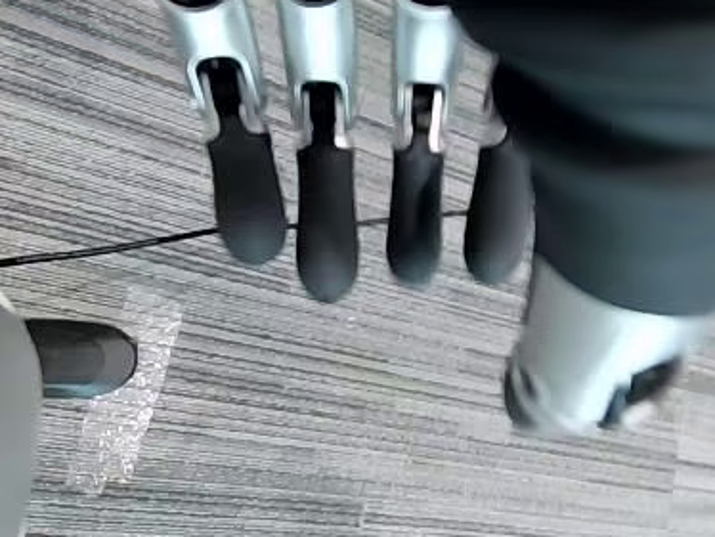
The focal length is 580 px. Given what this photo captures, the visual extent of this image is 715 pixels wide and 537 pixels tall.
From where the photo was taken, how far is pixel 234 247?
0.484 ft

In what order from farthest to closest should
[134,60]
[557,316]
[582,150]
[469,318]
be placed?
[469,318], [134,60], [557,316], [582,150]

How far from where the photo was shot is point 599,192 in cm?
9.3

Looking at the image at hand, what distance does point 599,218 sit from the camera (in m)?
0.099

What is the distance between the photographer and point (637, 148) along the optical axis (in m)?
0.086

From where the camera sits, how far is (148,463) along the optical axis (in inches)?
22.29

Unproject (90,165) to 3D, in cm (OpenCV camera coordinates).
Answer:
(-24.0, -9.5, 53.2)

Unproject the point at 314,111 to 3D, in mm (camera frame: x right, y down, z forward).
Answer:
(-11, -41, 149)

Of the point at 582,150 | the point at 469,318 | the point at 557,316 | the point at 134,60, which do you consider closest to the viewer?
the point at 582,150

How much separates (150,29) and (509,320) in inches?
20.10

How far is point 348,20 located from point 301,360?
513 mm

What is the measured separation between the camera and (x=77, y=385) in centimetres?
52.6

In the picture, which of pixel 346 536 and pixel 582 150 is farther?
pixel 346 536

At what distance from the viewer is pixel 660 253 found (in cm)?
10.2

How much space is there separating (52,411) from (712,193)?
568 millimetres

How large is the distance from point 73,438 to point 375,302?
1.037 feet

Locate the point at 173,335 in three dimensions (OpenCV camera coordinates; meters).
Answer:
(-0.177, 0.063, 0.572)

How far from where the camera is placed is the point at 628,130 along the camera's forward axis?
0.084 m

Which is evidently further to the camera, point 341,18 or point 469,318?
point 469,318

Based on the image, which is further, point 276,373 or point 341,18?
point 276,373

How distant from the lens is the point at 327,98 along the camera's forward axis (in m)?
0.147

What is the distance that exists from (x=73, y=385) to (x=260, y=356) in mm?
168

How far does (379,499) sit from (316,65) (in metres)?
0.596
